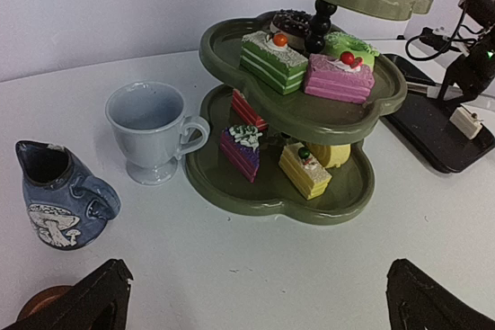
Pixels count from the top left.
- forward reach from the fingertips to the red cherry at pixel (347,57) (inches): 8.6
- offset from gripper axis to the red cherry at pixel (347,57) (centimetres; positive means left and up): (-8.3, 2.6)
